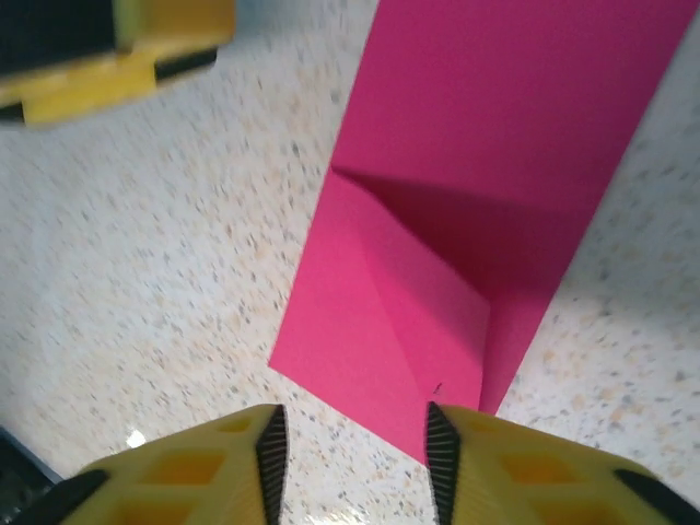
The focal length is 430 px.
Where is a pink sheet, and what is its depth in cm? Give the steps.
Pixel: (494, 114)
Endpoints: (343, 123), (579, 240)
Size in pixels = √((579 − 343)² + (240 − 123)²) = 263 px
Physical size ≈ 9.4 cm
Depth = focal length × physical size / size in pixels = 430 × 9.4 / 263 = 15.4 cm
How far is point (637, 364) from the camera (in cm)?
13.0
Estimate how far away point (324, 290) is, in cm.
18.0
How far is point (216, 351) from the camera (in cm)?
21.4
